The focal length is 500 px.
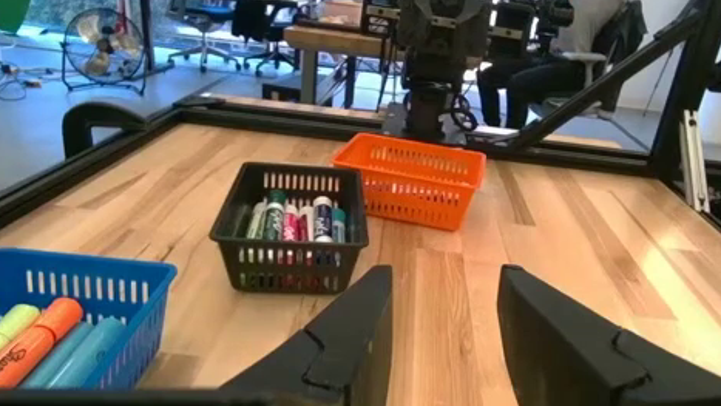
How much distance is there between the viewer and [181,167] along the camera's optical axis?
613 millimetres

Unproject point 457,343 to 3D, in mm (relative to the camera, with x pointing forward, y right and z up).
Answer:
(352, 70, -100)

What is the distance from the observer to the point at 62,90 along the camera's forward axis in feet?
13.552

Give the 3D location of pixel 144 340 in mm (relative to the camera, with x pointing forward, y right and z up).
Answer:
(300, -124, -80)

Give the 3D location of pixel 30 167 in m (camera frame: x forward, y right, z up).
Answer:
(2.777, -1.735, 0.187)

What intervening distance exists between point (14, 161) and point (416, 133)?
2.894 m

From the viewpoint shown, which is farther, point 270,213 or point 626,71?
point 626,71

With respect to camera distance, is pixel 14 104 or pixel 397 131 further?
pixel 14 104

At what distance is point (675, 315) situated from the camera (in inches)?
15.63

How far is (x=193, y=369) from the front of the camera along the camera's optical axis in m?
0.316

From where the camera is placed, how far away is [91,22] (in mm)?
4133

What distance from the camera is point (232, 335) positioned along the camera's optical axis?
1.136 ft

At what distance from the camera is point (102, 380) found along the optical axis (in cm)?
25.8

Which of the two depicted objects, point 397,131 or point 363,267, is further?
point 397,131

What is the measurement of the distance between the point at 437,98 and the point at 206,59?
4189 millimetres

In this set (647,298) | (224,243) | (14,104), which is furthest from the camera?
(14,104)

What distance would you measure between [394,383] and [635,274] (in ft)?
0.934

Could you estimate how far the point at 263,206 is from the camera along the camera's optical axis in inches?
19.34

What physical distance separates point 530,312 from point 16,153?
11.352 feet

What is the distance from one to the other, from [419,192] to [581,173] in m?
0.343

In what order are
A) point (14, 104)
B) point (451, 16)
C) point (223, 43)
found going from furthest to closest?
point (223, 43) > point (14, 104) > point (451, 16)

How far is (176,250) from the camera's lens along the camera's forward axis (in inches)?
17.43

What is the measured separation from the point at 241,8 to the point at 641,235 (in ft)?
13.545
